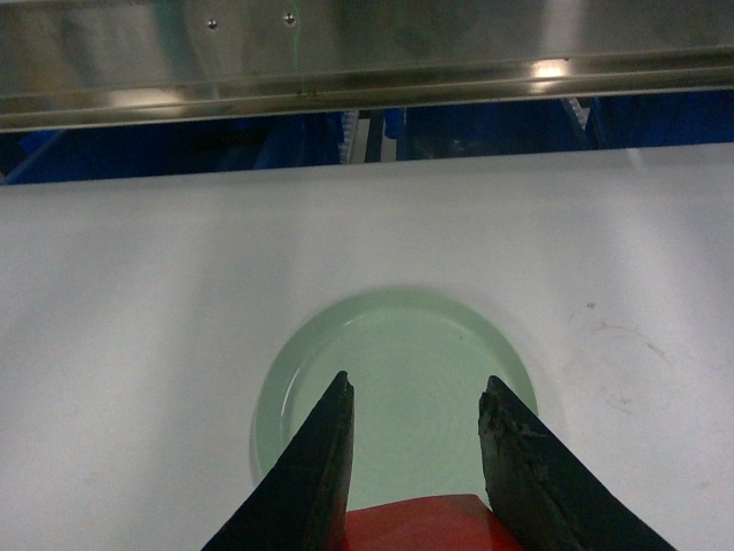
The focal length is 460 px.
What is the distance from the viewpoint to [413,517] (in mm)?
81

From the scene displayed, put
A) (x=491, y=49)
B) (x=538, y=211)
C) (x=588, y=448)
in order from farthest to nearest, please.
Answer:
(x=538, y=211) > (x=491, y=49) > (x=588, y=448)

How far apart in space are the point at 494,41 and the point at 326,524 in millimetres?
345

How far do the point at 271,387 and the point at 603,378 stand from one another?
0.23 m

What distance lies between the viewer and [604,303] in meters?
0.35

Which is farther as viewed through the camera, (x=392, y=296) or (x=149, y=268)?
(x=149, y=268)

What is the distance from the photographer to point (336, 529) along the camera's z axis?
8.4 centimetres

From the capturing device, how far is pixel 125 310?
0.39 metres

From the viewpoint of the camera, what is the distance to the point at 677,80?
348mm

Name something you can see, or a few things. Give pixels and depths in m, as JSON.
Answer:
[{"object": "red block", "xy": [420, 522], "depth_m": 0.080}, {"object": "green plate", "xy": [396, 346], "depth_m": 0.340}]

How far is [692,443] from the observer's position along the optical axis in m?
0.29

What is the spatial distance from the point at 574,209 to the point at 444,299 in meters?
0.16

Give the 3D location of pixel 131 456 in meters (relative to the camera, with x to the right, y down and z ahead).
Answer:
(-0.166, 0.117, 0.317)

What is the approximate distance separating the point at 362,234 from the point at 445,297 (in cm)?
10.7

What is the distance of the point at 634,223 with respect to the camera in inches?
15.38

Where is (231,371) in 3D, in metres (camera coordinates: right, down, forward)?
(-0.105, 0.063, 0.345)

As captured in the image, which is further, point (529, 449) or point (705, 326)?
point (705, 326)

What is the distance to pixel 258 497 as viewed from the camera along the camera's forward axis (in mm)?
66
